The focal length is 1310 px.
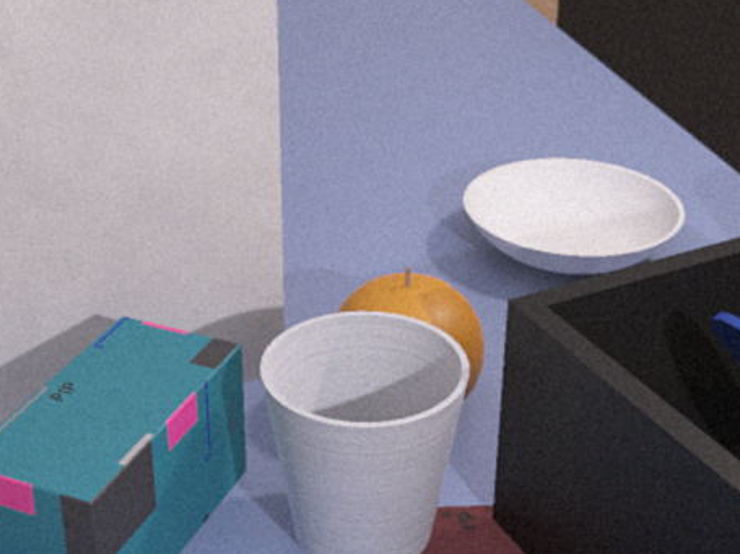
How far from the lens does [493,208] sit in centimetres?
87.2

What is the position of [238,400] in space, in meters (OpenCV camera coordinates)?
(-0.063, 0.059, 0.622)

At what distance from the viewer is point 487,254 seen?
84.9cm

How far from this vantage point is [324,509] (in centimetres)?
56.6

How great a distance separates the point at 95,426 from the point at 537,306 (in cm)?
19.4

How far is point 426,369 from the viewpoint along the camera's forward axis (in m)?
0.603

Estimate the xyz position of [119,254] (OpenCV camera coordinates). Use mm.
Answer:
(-126, -11, 657)

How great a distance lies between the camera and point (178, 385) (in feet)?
1.907

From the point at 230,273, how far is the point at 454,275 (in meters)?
0.190

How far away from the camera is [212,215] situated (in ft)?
2.174

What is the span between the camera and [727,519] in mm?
460

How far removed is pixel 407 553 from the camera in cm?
58.8
